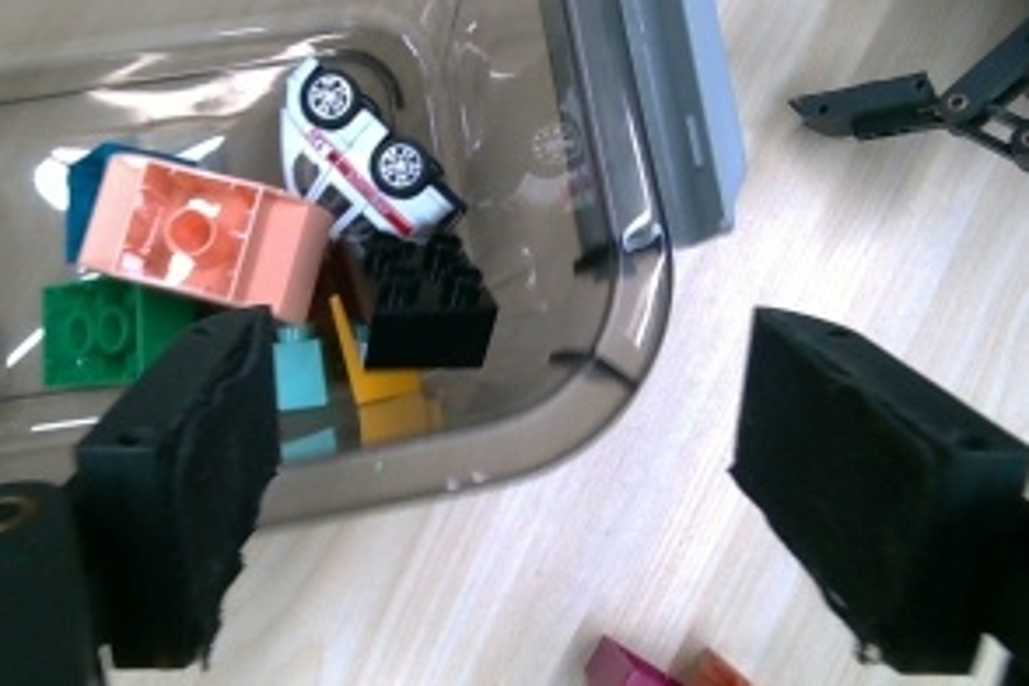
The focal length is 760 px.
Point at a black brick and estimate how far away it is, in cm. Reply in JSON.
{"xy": [425, 299], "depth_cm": 18.9}
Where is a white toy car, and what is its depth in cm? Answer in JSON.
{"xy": [362, 169], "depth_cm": 21.4}
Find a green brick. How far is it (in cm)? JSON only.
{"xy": [110, 330], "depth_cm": 22.6}
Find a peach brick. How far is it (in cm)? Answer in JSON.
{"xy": [201, 232], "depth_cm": 19.6}
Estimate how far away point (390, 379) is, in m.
0.200
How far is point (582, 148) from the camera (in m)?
0.138
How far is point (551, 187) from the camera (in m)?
0.161
